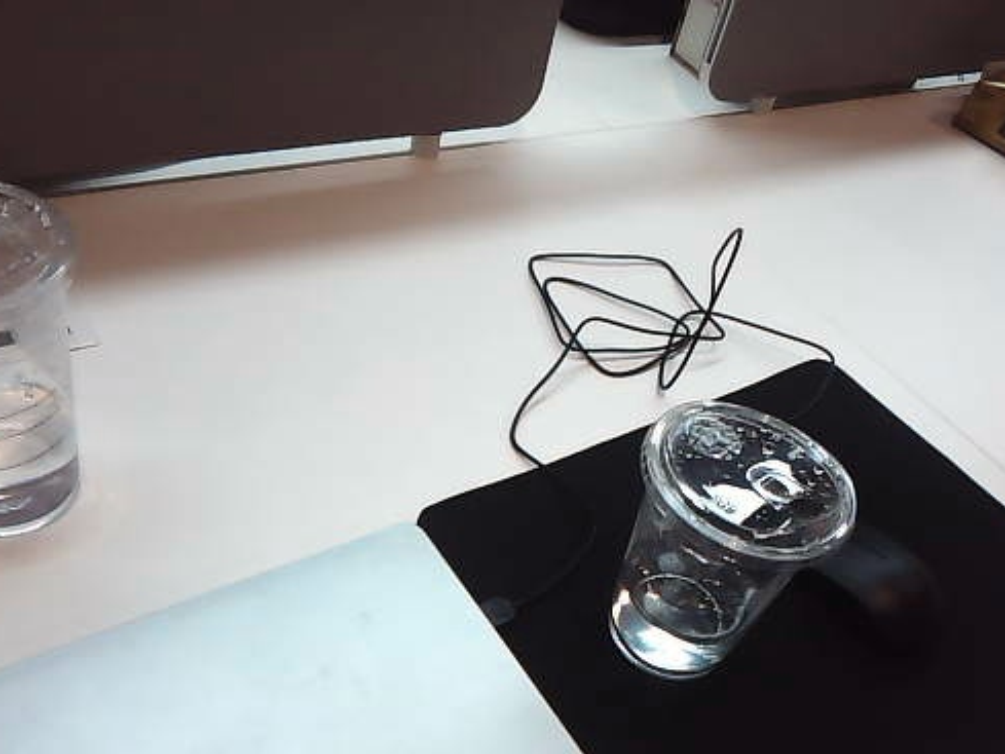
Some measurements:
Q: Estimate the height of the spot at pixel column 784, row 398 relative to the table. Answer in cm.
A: The spot at pixel column 784, row 398 is 0.0 cm above the table.
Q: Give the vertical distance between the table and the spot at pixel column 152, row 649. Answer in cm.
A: The spot at pixel column 152, row 649 is 1.9 cm above the table.
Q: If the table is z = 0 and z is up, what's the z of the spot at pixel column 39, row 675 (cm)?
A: The spot at pixel column 39, row 675 is 1.9 cm above the table.
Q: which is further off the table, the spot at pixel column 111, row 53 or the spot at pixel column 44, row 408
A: Of the spot at pixel column 111, row 53 and the spot at pixel column 44, row 408, the spot at pixel column 111, row 53 is higher.
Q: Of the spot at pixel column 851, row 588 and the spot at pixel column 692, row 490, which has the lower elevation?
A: Of the spot at pixel column 851, row 588 and the spot at pixel column 692, row 490, the spot at pixel column 851, row 588 is lower.
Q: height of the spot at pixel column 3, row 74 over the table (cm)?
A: Relative to the table, the height of the spot at pixel column 3, row 74 is 9.3 cm.
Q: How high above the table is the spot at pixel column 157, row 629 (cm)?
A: Measured up from the table, the spot at pixel column 157, row 629 is at 1.8 cm.
